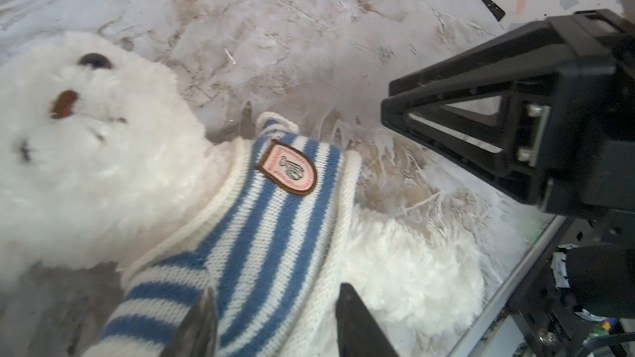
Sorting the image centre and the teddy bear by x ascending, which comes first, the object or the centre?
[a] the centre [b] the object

b

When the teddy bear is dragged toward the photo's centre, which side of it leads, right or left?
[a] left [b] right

b

